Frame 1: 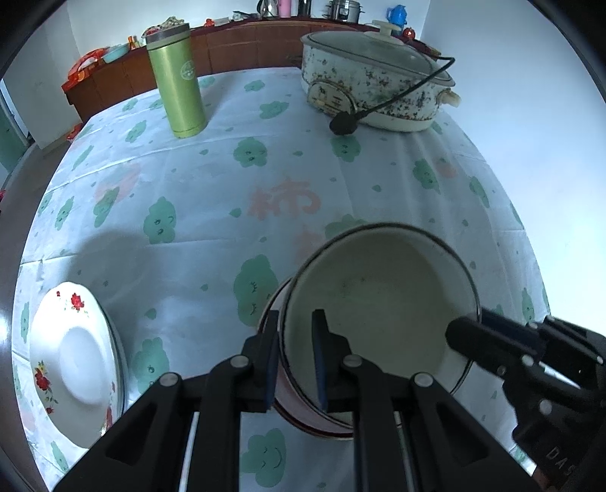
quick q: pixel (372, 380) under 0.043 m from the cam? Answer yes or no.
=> no
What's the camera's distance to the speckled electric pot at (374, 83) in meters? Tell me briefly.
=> That's 0.244 m.
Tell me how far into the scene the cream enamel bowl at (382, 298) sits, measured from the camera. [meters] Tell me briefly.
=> I'd say 0.131 m.
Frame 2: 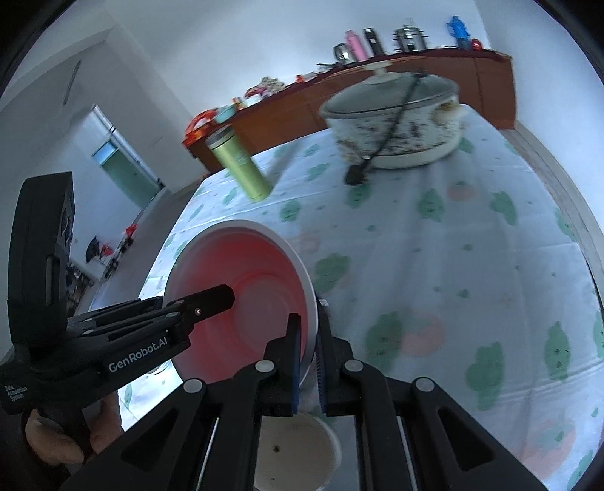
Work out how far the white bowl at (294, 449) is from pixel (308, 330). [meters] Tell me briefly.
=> My estimate is 0.196 m.
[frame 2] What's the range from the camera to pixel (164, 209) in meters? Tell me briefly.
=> Roughly 3.912 m.
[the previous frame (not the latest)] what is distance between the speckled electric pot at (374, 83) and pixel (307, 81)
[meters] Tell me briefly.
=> 0.129 m or so.
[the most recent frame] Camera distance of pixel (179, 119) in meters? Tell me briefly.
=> It's about 2.464 m away.
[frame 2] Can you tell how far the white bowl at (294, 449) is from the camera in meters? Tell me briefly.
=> I'd say 0.194 m.
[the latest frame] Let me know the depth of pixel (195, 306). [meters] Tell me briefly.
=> 0.135 m from the camera.
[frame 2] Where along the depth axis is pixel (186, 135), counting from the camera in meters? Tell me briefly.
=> Around 2.242 m.
